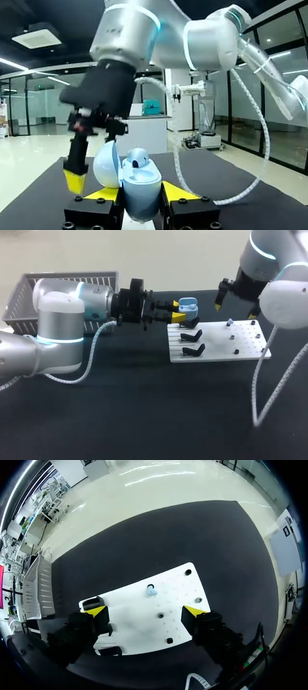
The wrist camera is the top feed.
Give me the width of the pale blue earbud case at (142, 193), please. roughly 2.5 cm
